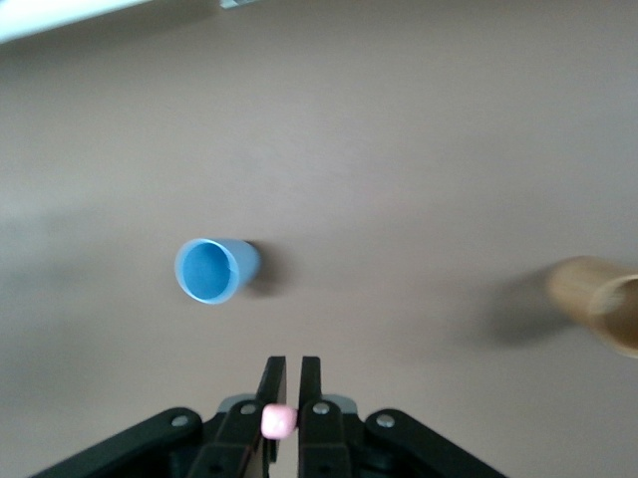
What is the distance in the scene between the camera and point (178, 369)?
0.616 m

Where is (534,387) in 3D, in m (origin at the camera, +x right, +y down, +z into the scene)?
(0.277, 0.192, 0.497)

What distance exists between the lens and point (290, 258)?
1.819ft

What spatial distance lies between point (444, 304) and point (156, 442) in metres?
0.463

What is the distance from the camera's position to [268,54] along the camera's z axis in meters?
0.532

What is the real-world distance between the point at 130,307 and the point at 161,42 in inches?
16.31

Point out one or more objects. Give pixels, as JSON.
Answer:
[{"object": "holder", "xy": [602, 302]}]

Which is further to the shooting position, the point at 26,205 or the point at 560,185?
the point at 26,205

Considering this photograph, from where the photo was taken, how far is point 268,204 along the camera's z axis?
0.554 meters

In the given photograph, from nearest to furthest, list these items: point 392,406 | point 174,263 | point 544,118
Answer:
point 544,118 → point 392,406 → point 174,263

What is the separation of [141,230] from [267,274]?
0.220 meters

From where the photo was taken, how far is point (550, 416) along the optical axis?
49.6 cm

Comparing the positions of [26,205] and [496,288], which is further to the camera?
[26,205]

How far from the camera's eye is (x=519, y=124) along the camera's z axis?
47.0 centimetres

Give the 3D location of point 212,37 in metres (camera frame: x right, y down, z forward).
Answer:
(-0.155, -0.291, 0.548)

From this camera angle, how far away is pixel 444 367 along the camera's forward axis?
0.521m

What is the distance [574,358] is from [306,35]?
0.546 metres

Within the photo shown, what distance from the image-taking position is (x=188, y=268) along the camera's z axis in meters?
0.490
